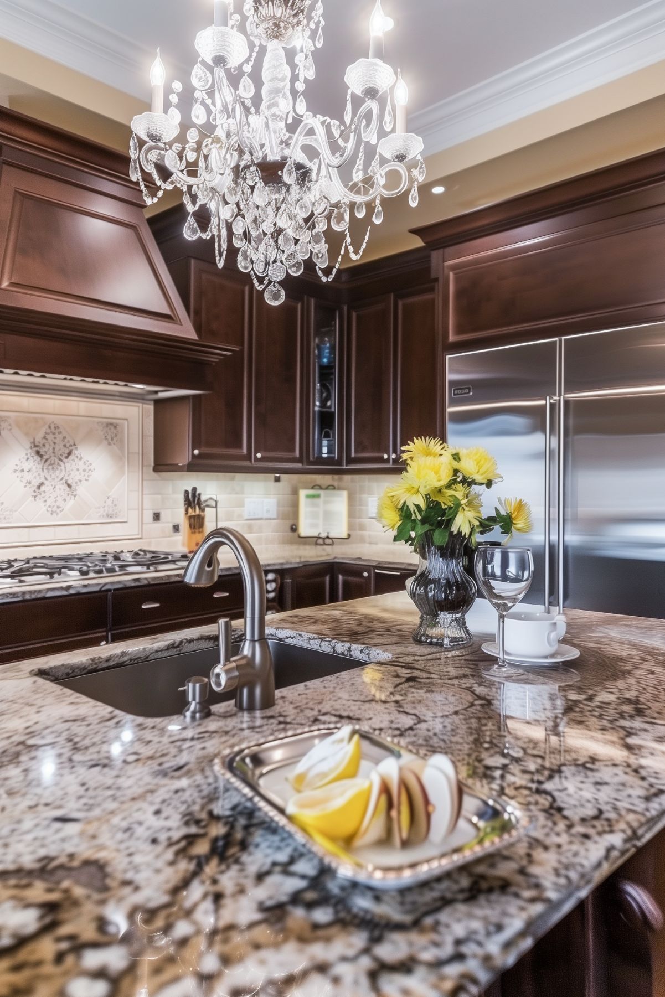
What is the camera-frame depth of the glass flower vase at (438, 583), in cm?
147.2
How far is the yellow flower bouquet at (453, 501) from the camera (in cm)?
141.6
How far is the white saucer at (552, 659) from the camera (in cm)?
132.0
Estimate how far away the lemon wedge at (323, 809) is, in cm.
58.6
